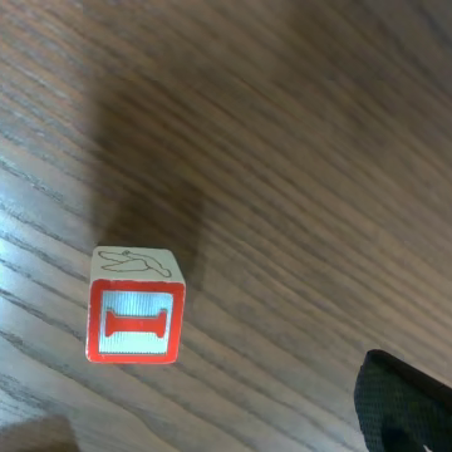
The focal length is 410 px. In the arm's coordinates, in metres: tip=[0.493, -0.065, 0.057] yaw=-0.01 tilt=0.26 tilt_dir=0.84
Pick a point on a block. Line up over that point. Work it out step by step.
Block: at (136, 305)
Where the gripper would land: (144, 305)
Error right in the image ≈ -0.002 m
Error up in the image ≈ -0.001 m
Image right, in the arm's axes = (cos(yaw), sin(yaw)) = (cos(-0.01), sin(-0.01)) = (1.000, -0.010)
Image up, in the arm's axes = (-sin(yaw), cos(yaw)) = (0.010, 1.000)
Move = error right * image right + error up * image up = -0.002 * (1.000, -0.010) + (-0.001) * (0.010, 1.000) = (-0.002, -0.001) m
Target = tip + move = (0.493, -0.065) + (-0.002, -0.001) = (0.491, -0.066) m
Length of the move = sqrt((-0.002)^2 + (-0.001)^2) = 0.002 m
Already lined up (within 0.02 m)? 0.002 < 0.02, so yes
